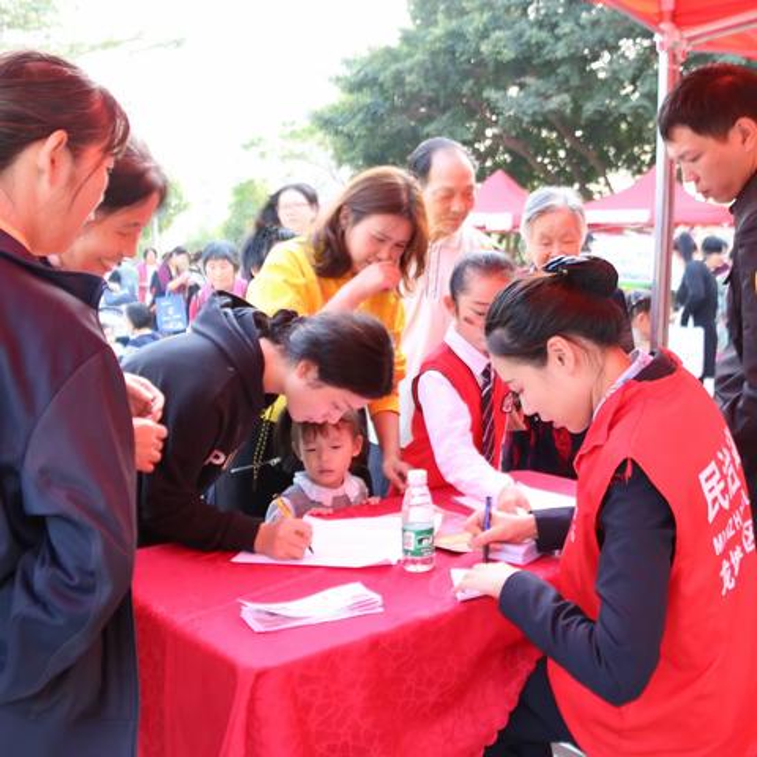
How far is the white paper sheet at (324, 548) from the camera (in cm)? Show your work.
Endpoints: (231, 559), (401, 554)
Actual span: about 32.3 cm
Apparent span = sqrt((401 - 231)^2 + (559 - 554)^2) = 170 px
Focal length: about 890 px
Distance = focal length * actual span / apparent span = 890 * 32.3 / 170 = 169.1 cm
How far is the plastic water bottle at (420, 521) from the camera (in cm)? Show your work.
Endpoints: (418, 469), (417, 572)
Actual span: about 18.2 cm
Apparent span = sqrt((418 - 417)^2 + (572 - 469)^2) = 103 px
Distance = focal length * actual span / apparent span = 890 * 18.2 / 103 = 157.3 cm
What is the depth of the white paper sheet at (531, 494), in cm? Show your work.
Endpoints: (454, 498), (574, 499)
Actual span: about 27.3 cm
Apparent span = sqrt((574 - 454)^2 + (499 - 498)^2) = 120 px
Distance = focal length * actual span / apparent span = 890 * 27.3 / 120 = 202.5 cm
